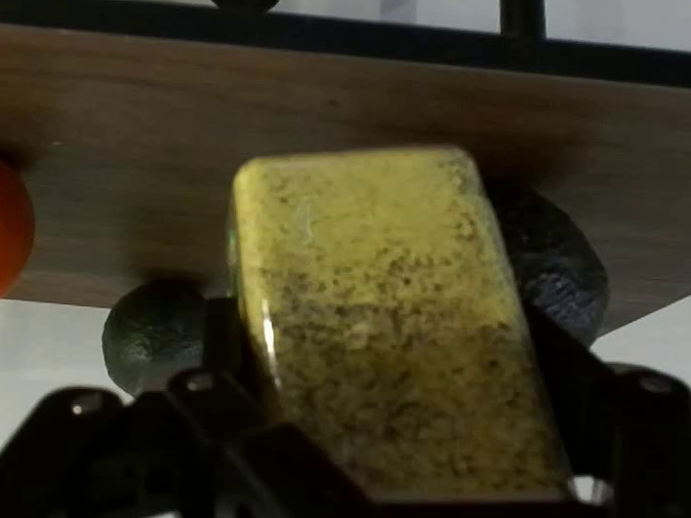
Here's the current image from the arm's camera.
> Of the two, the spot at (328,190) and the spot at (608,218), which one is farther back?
The spot at (608,218).
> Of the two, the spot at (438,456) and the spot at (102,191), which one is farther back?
The spot at (102,191).
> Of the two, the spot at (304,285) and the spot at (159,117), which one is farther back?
The spot at (159,117).
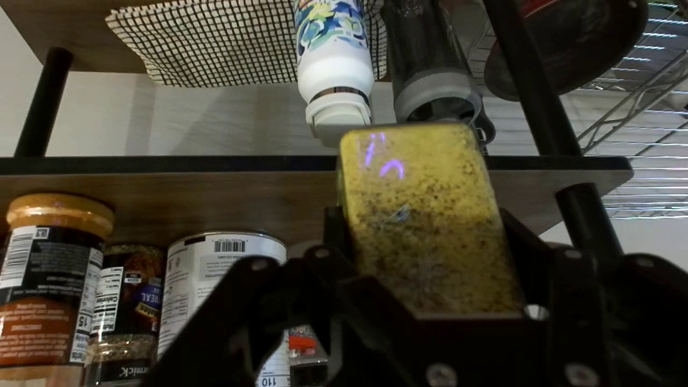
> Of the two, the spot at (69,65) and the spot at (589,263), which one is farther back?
The spot at (69,65).
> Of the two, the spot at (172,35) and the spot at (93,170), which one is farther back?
The spot at (172,35).
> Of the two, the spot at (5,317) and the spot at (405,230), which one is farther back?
The spot at (5,317).
